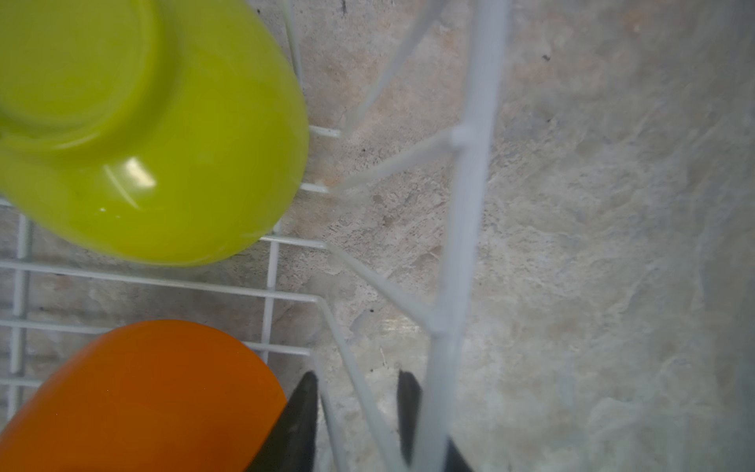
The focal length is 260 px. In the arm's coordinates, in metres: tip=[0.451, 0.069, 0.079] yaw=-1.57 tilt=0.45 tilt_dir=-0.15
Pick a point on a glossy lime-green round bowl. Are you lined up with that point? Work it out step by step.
Glossy lime-green round bowl: at (155, 133)
Where the gripper would land: (346, 325)
Error right in the image ~ -0.053 m
Error up in the image ~ 0.076 m
Image right, in the arm's axes = (cos(yaw), sin(yaw)) = (cos(-1.57), sin(-1.57)) = (0.001, -1.000)
Image up, in the arm's axes = (-sin(yaw), cos(yaw)) = (1.000, 0.001)
Move = error right * image right + error up * image up = -0.053 * (0.001, -1.000) + 0.076 * (1.000, 0.001) = (0.076, 0.053) m
Goal = tip + move = (0.451, 0.069) + (0.076, 0.053) = (0.527, 0.122) m
Distance to move = sqrt(0.076**2 + 0.053**2) = 0.093 m
Lined up (within 0.02 m)? 0.093 >= 0.02, so no
